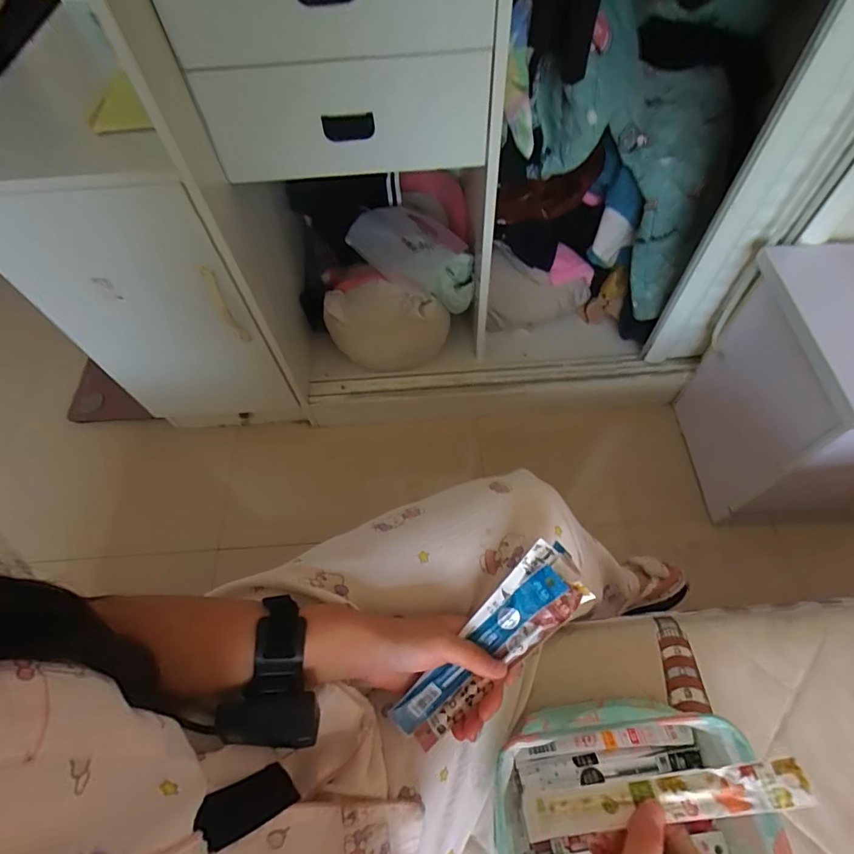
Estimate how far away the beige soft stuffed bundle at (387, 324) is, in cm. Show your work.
Edge pixels: (324, 323), (450, 323)
True size across the view ≈ 28.4 cm
Apparent size = 450 − 324 = 126 px
Focal length ≈ 470 px
Distance = focal length × true size / apparent size = 470 × 28.4 / 126 = 105.9 cm
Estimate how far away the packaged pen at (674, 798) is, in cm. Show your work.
Edge pixels: (524, 819), (810, 781)
True size across the view ≈ 18.9 cm
Apparent size = √((810 − 524)² + (819 − 781)²) = 289 px
Distance = focal length × true size / apparent size = 470 × 18.9 / 289 = 30.7 cm
